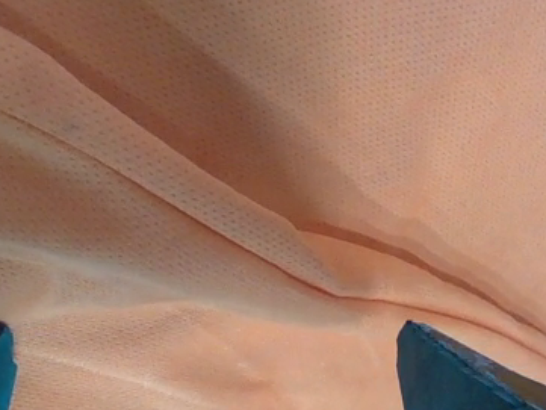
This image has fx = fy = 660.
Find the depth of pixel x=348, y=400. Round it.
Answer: 23 cm
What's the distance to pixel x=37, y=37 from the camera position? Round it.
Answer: 11 cm
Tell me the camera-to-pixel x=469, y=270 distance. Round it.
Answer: 21 cm
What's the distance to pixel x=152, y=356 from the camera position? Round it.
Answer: 17 cm
